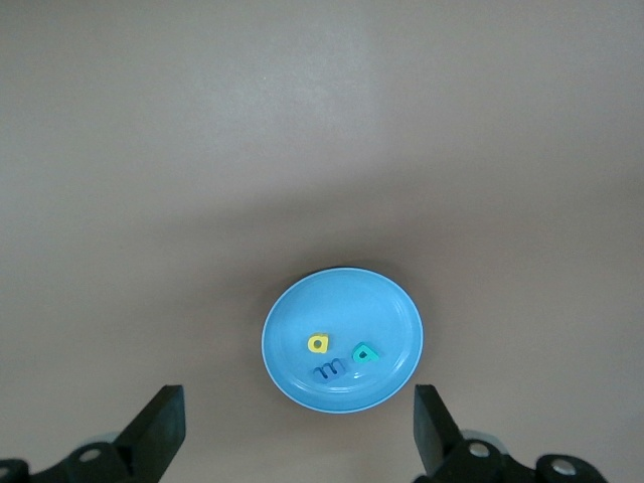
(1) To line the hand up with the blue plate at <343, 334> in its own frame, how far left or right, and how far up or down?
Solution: 3.3 cm right and 7.9 cm down
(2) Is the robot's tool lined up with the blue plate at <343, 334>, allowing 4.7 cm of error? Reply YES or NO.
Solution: NO
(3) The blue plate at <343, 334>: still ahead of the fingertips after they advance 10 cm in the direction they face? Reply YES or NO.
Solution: YES
